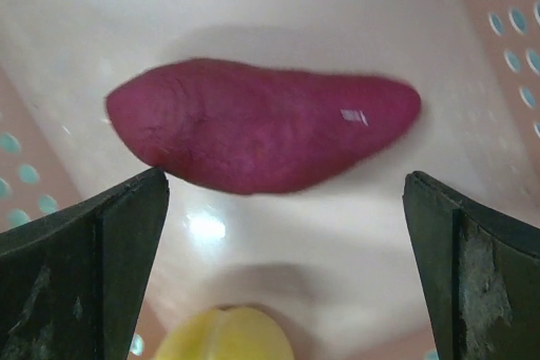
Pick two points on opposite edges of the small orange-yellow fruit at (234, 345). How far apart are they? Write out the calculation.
Real size: about 5.5 cm
Edges: (160, 345), (290, 345)
Size in the image = 290 - 160 = 130 px
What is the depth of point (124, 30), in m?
0.18
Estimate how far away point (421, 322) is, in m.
0.20
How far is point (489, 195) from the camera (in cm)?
18.1
